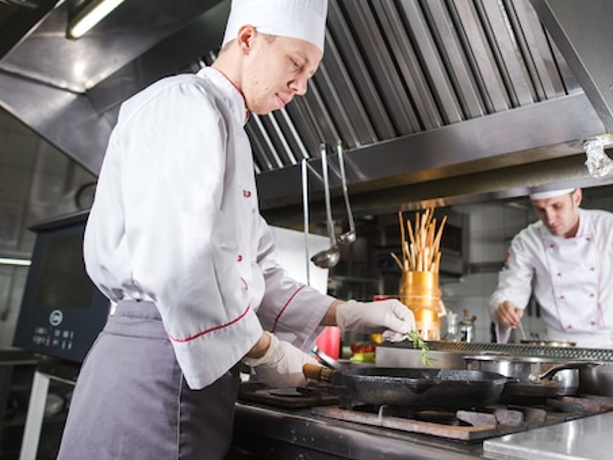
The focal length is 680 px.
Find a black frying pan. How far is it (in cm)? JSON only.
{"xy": [414, 386], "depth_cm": 119.5}
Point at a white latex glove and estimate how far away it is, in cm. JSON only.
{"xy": [376, 318], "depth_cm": 167.9}
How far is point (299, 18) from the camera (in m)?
1.486
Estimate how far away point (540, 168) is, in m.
1.918
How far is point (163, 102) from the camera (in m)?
1.290
